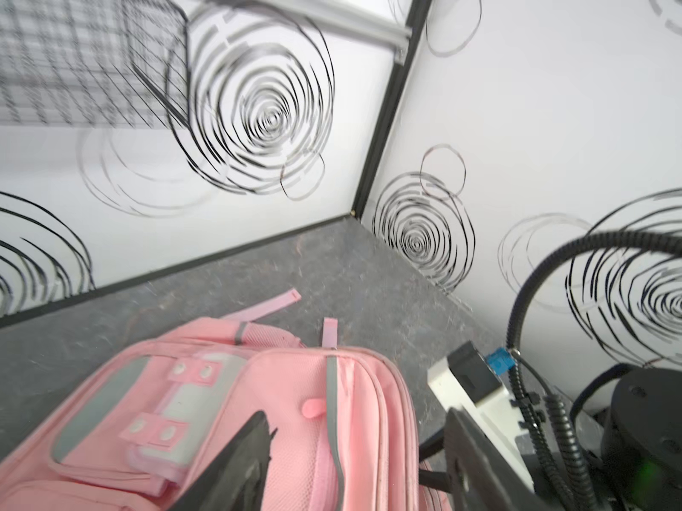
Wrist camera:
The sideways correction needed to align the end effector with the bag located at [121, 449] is 21.1 cm left.
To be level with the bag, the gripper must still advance 9.9 cm.
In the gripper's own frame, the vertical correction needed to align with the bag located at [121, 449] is 16.9 cm down.
